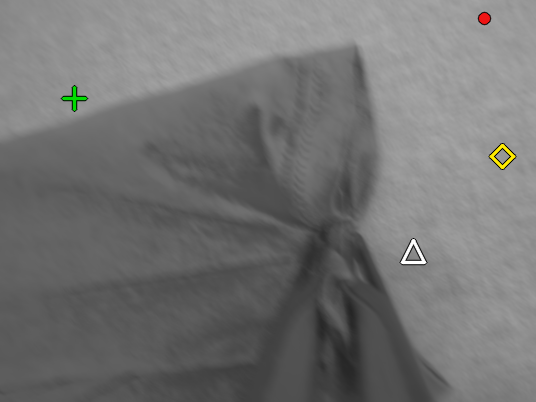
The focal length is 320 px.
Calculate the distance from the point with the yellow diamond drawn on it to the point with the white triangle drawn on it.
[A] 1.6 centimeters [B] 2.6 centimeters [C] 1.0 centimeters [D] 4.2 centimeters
D
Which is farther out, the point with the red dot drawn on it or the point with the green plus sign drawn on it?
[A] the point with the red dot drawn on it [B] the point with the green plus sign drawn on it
B
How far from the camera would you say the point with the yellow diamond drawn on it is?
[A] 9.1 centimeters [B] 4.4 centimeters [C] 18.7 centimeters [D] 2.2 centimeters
A
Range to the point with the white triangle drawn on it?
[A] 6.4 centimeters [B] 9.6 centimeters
B
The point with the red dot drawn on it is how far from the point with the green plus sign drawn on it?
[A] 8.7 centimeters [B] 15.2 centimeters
B
